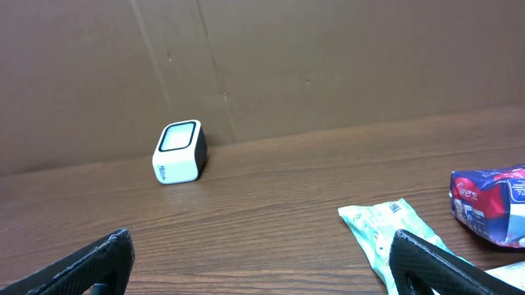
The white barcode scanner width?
110 mm
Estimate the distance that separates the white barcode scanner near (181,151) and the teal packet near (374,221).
365 mm
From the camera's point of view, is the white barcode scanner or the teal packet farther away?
the white barcode scanner
